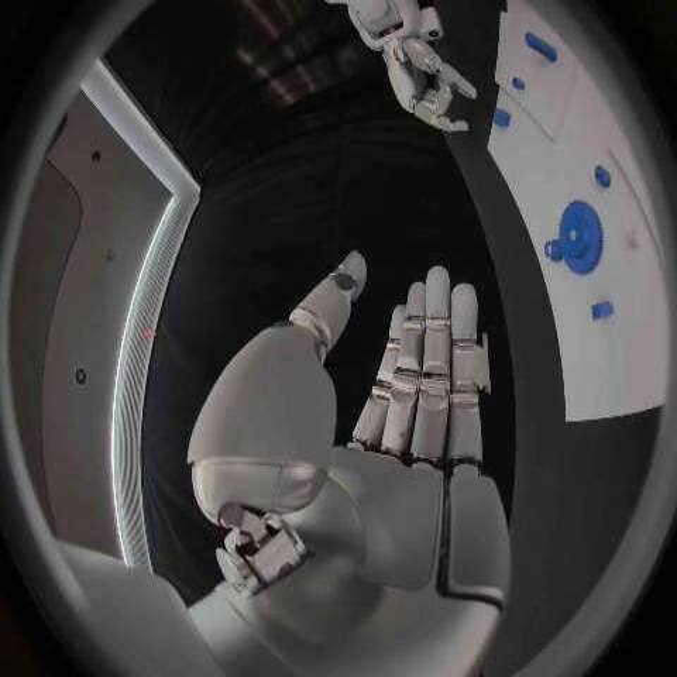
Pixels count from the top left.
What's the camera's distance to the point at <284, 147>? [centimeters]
It's roughly 112.1 cm from the lens.
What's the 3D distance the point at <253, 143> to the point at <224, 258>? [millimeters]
Around 934 mm.
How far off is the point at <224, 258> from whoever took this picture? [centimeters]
It's roughly 93.3 cm from the lens.
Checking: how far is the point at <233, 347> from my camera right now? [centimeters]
Roughly 74.7 cm.
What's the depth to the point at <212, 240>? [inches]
About 40.8 in from the camera.
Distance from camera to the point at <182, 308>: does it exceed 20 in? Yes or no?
yes
